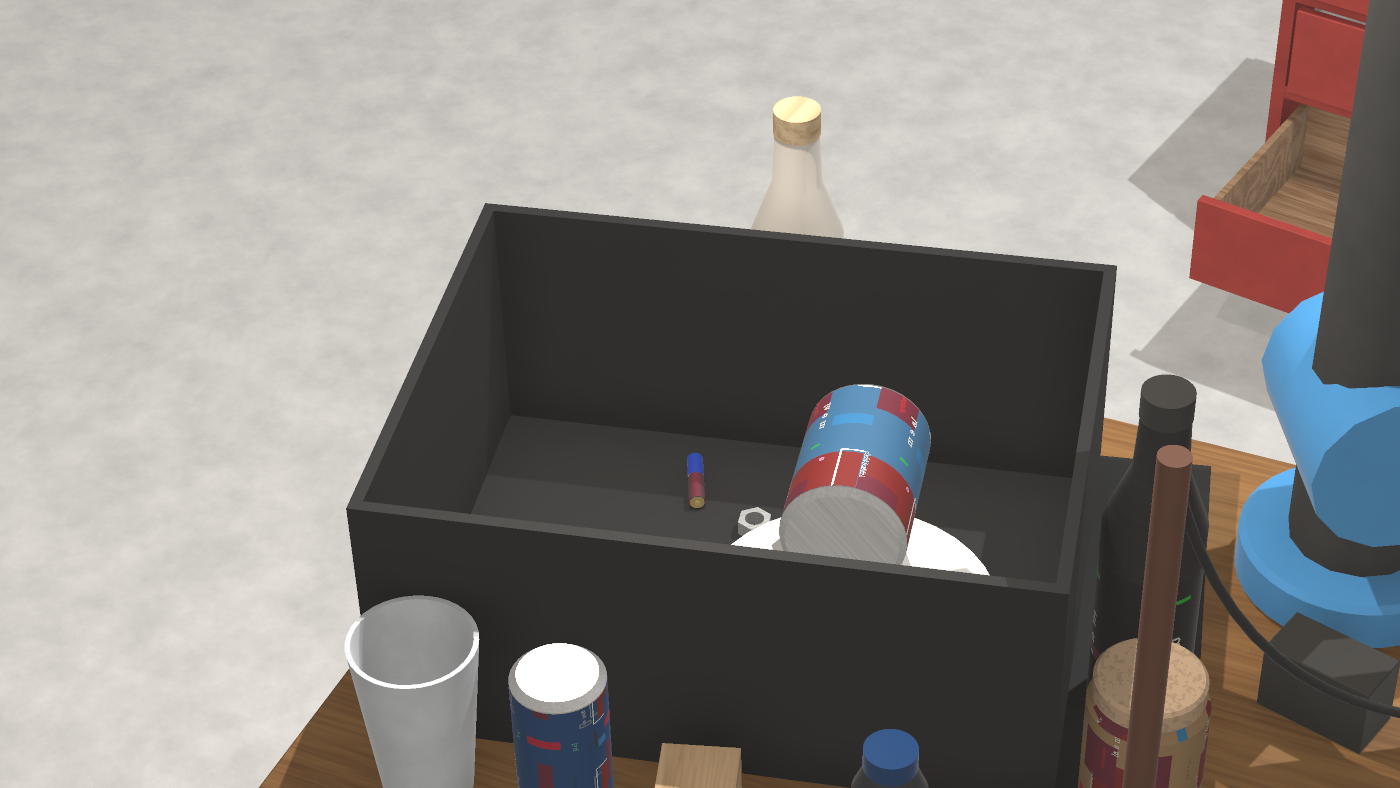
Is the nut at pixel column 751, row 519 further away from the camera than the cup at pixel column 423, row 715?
yes

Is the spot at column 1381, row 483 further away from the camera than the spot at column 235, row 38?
no

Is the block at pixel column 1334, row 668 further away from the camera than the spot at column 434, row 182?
no

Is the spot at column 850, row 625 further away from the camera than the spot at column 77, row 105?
no

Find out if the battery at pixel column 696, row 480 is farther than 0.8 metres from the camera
yes

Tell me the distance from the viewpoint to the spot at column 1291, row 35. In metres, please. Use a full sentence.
The spot at column 1291, row 35 lies at roughly 3.05 metres from the camera.

